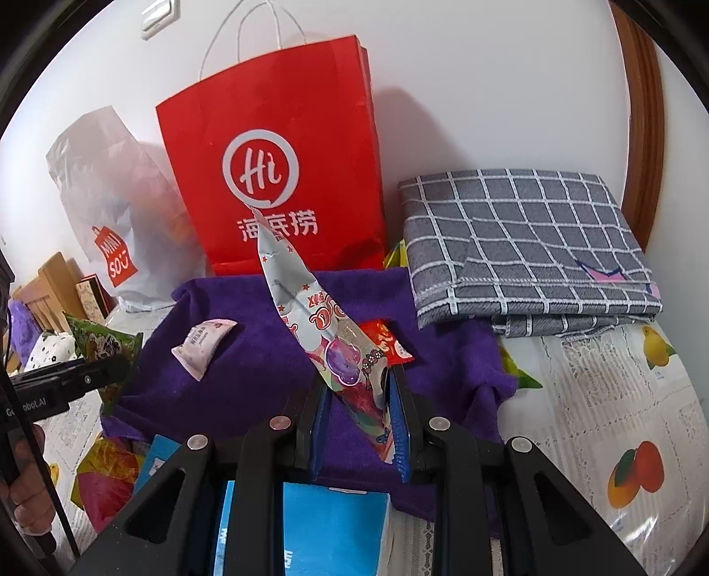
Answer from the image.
Tell me if the small pink-white sachet at (203, 346) is beyond 5 in from the camera. (Y/N) -> Y
Is the folded grey checked cloth at (523, 244) in excess of 4.5 in from the lens? (Y/N) -> Y
Would the red wrapped sweet at (390, 344) be farther from the viewpoint than the blue box at (310, 519)? (Y/N) -> Y
How far does the camera sit from the point at (575, 265)? Use a full sentence. -> The scene depth at the point at (575, 265) is 8.9 in.
Of the point at (260, 99) and the point at (241, 187), which one is farther from the camera? Use a full sentence. -> Of the point at (241, 187) and the point at (260, 99), the camera is farther from the point at (241, 187).
Can you tell how far the point at (160, 263) is from the camera? Use a full sentence. -> From where the picture was taken, the point at (160, 263) is about 11.4 in away.
How far does the point at (397, 208) lie from the point of view of this shot? Use a full sentence. -> The camera sees the point at (397, 208) at a depth of 14.2 in.
What is the depth value of the point at (555, 118)? Use a full sentence. -> In camera coordinates, the point at (555, 118) has a depth of 10.0 in.
